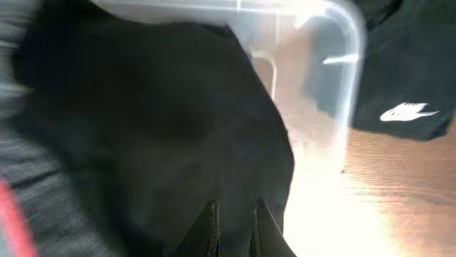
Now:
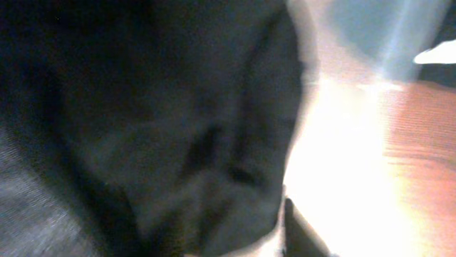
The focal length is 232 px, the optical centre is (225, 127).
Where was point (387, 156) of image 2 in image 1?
[370, 195]
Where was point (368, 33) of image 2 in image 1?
[338, 100]
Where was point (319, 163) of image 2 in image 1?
[313, 206]
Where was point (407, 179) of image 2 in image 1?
[392, 216]
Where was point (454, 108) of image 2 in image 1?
[416, 152]
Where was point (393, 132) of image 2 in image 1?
[372, 175]
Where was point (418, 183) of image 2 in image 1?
[402, 219]
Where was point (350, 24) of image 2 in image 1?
[322, 94]
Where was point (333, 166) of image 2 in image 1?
[326, 208]
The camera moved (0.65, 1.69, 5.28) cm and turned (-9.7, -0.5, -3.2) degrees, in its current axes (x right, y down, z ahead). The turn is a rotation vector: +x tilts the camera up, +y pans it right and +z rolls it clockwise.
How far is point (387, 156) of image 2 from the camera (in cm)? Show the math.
In image 1: (370, 195)
Lens distortion: small
With the camera's turn undone = (370, 195) rotated by (9.7, 0.5, 3.2) degrees = (365, 162)
Disparity in x = 365 − 387 = -22 px
Pixels from centre = 365 − 225 = 140 px
Depth = (focal length × move right − pixels from centre × move ahead) / disparity = (232 × 0.65 − 140 × 5.28) / (-22) = (150.8 − 739.2) / (-22) = -588.4 / (-22) = 26.7 cm
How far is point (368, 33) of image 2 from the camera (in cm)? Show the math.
In image 1: (338, 100)
Lens distortion: small
With the camera's turn undone = (338, 100) rotated by (9.7, 0.5, 3.2) degrees = (347, 66)
Disparity in y = 66 − 33 = 33 px
Pixels from centre = 66 − 127 = -61 px
Depth = (focal length × move down − pixels from centre × move ahead) / disparity = (232 × 1.69 − (-61) × 5.28) / 33 = (392.08 − (-322.08)) / 33 = 714.16 / 33 = 21.6 cm
